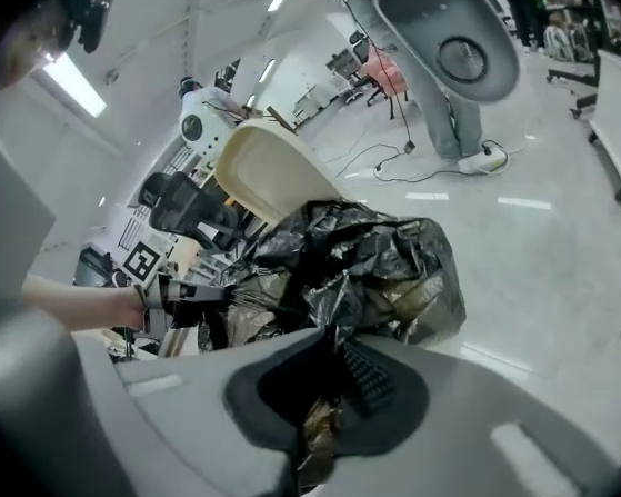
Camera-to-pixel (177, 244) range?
About 174 cm.

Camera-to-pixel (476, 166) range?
About 53 cm.

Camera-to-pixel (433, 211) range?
About 61 cm.

